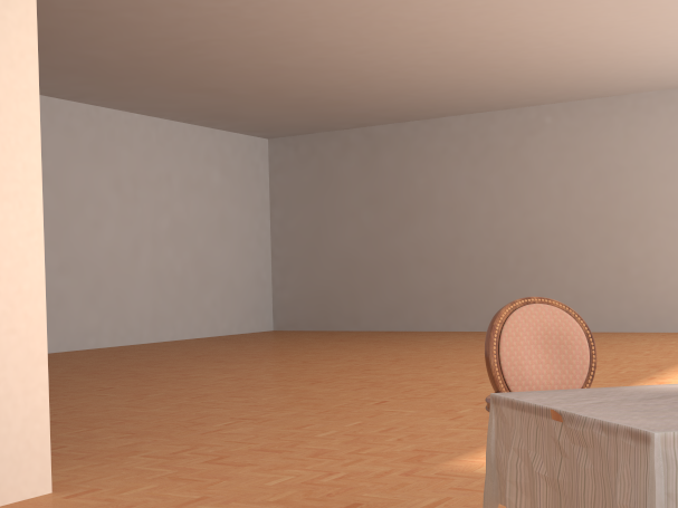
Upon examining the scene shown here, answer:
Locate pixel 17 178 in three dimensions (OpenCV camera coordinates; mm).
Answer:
(-1524, -363, 4608)

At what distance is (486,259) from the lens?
60.5 feet

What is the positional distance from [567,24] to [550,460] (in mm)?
10586

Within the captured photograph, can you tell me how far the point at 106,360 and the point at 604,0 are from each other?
25.2ft

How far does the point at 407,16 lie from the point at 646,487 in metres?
10.0

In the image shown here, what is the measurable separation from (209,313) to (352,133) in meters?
4.56

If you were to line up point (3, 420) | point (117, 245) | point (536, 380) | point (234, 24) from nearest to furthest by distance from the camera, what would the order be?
point (536, 380), point (3, 420), point (234, 24), point (117, 245)

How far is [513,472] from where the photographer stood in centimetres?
262

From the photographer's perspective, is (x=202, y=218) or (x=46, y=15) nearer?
(x=46, y=15)

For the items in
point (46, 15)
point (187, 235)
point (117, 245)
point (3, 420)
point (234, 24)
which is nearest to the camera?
point (3, 420)

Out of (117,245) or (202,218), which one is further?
(202,218)

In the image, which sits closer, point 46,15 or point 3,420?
point 3,420

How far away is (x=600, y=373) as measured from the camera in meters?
10.2

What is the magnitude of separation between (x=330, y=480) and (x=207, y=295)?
1394 cm

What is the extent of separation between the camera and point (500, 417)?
2.74m

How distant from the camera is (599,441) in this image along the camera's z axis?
224cm

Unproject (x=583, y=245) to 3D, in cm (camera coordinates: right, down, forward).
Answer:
(420, -14, 1760)

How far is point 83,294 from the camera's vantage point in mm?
15719

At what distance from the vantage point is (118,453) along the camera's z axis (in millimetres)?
5799

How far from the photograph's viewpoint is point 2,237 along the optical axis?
4508mm

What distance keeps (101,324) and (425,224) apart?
6513mm

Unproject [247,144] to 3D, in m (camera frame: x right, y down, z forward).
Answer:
(-1.86, -2.21, 20.07)

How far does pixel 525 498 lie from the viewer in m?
2.59
